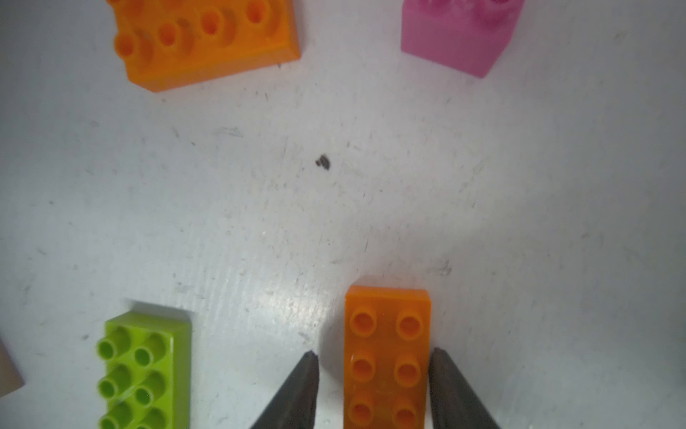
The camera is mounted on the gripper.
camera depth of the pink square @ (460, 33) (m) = 0.067
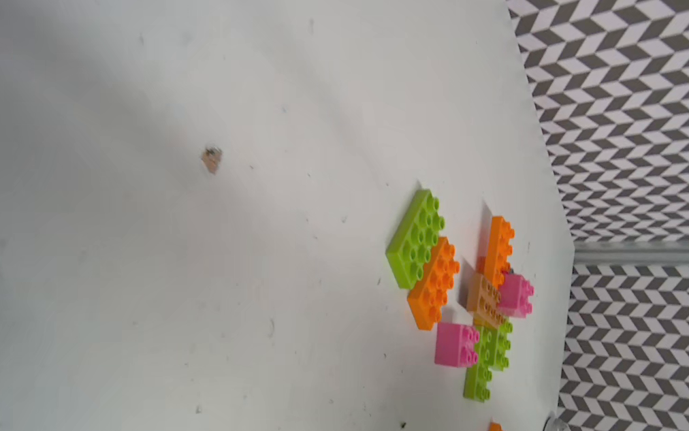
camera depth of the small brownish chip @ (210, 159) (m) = 0.184
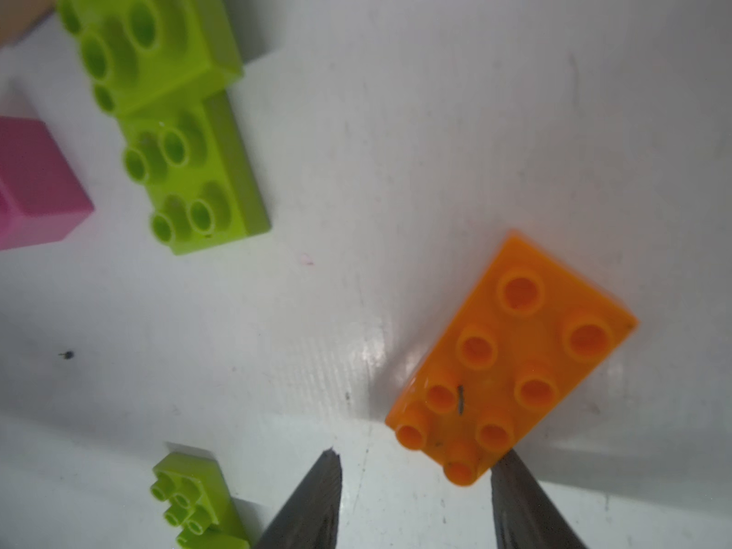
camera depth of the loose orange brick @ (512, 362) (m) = 0.070
